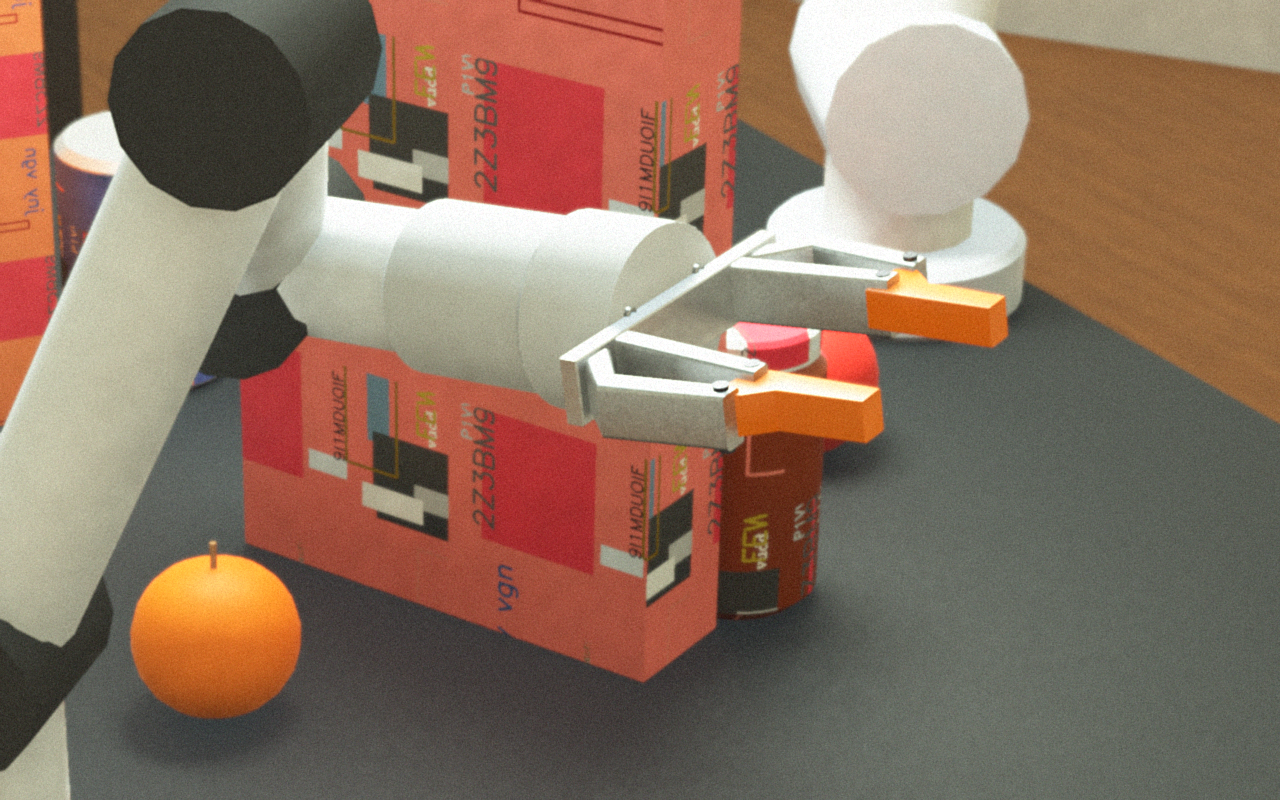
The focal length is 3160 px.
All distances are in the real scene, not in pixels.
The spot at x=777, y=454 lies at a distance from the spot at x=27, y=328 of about 0.35 metres.
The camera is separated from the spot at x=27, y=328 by 1.34 metres.
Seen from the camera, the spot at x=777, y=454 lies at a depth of 1.18 metres.
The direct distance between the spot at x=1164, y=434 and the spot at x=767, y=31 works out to 3.39 metres.
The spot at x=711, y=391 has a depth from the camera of 0.82 metres.
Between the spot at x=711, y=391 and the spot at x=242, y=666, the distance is 0.34 metres.
